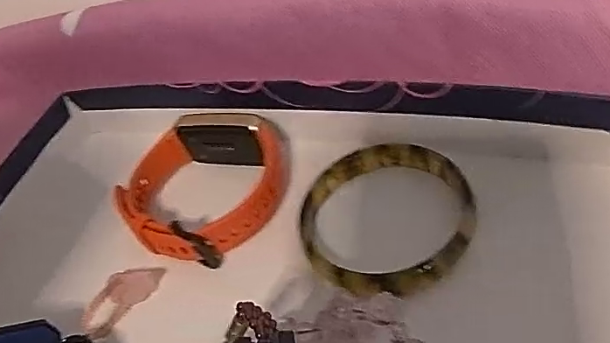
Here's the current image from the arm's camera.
The orange smartwatch has a width of 7 cm.
